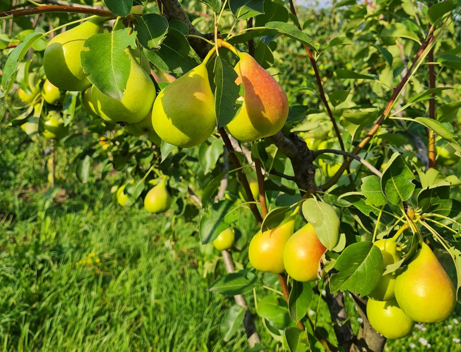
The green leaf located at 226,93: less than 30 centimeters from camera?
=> no
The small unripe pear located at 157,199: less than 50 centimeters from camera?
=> no
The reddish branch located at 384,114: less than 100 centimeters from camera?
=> yes
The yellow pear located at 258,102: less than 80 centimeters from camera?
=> yes
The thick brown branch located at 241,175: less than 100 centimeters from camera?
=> yes
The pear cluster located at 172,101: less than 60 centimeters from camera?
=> yes
